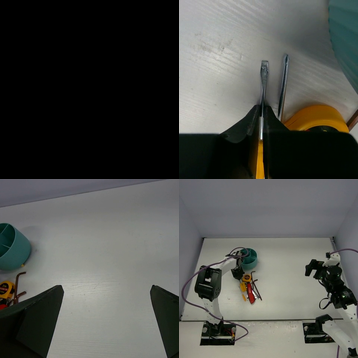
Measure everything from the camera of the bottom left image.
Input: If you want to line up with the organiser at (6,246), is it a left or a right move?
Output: left
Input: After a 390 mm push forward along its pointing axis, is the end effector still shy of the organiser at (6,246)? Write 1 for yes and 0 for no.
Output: 0
